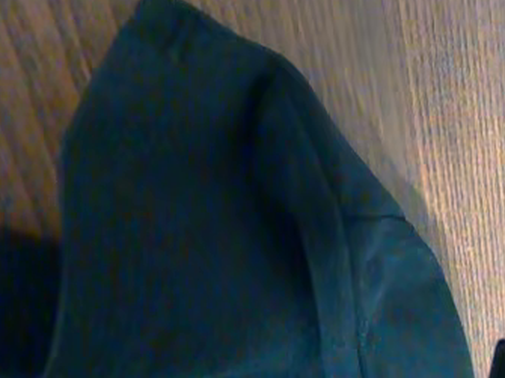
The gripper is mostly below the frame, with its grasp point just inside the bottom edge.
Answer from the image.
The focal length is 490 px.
> How far should the end effector advance along its axis to be level with the dark garment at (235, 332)?
Options: 0.7 in | 1.2 in | 4.2 in | 2.3 in
0.7 in
> On which side, left or right, of the fingers is the dark garment?
Options: left | right
left
